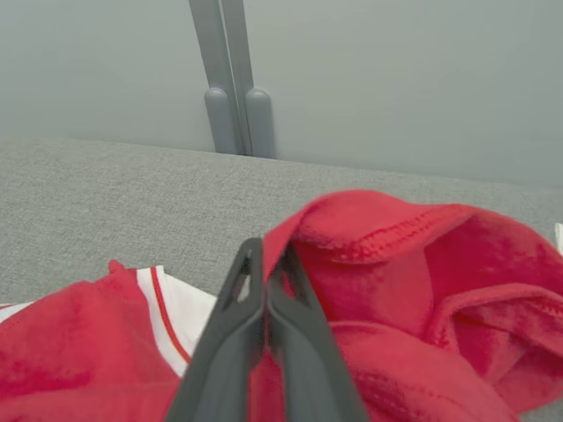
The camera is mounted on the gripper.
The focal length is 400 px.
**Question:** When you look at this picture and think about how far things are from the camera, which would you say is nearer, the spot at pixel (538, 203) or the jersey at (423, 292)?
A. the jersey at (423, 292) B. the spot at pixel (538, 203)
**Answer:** A

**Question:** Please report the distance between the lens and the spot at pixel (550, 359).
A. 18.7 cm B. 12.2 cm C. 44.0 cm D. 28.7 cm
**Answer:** A

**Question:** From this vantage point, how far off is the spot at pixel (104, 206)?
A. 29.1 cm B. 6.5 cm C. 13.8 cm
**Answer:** A

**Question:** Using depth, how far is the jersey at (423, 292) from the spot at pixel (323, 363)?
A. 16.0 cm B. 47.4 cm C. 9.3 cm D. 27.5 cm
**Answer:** C

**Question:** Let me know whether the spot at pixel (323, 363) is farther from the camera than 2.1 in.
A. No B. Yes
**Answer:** B

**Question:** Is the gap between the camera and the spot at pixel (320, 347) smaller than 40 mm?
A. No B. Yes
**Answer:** A

